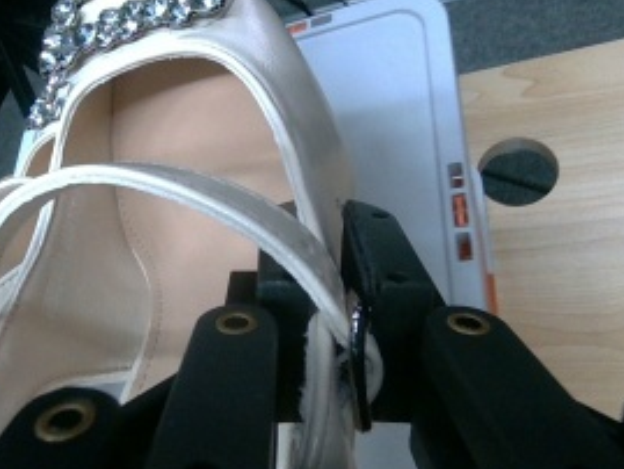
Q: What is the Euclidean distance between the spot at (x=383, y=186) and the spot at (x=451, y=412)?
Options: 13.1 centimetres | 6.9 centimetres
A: 13.1 centimetres
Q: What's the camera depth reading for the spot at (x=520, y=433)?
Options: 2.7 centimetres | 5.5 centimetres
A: 5.5 centimetres
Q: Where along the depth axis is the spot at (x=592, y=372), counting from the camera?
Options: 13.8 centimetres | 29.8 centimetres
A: 29.8 centimetres
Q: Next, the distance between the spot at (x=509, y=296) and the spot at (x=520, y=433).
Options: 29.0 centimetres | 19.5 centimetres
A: 29.0 centimetres
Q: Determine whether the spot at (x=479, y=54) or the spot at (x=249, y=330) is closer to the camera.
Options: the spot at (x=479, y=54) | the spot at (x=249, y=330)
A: the spot at (x=249, y=330)
